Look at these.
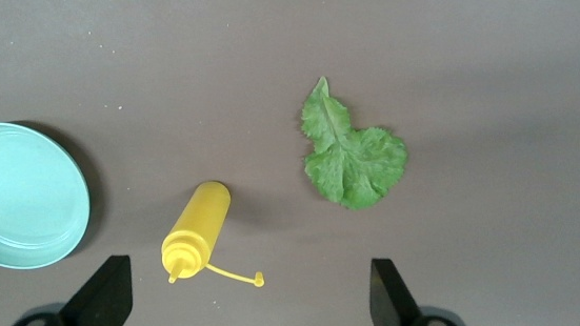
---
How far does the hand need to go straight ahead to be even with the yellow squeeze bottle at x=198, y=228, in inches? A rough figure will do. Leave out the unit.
9
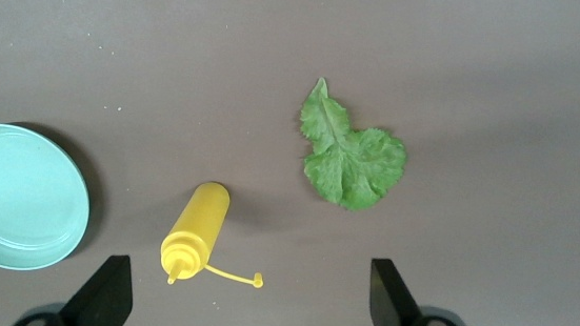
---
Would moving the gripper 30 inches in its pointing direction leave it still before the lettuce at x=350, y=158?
no
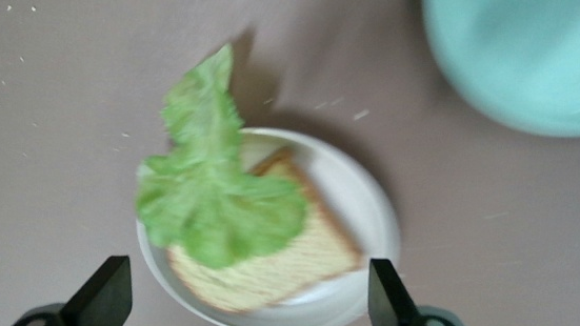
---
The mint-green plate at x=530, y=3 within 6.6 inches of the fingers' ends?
no
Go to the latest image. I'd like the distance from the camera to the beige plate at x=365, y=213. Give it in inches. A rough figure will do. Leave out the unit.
12
